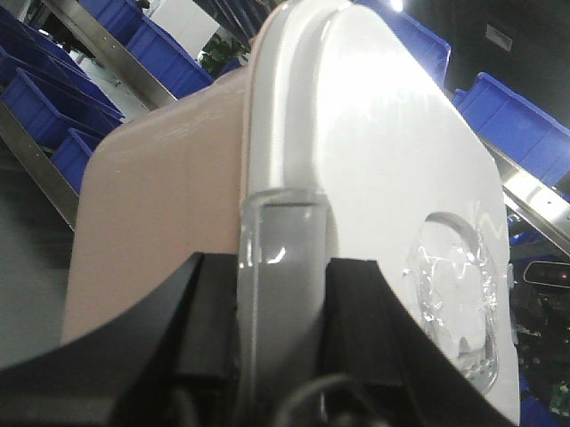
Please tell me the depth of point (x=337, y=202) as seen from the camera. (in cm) 13.1 cm
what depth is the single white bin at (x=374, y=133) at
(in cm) 14.8 cm
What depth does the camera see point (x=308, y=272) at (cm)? 10.5 cm
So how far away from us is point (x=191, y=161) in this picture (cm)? 14.4 cm
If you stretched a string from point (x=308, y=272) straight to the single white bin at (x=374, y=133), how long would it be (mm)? 64 mm
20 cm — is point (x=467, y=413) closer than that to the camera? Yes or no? Yes
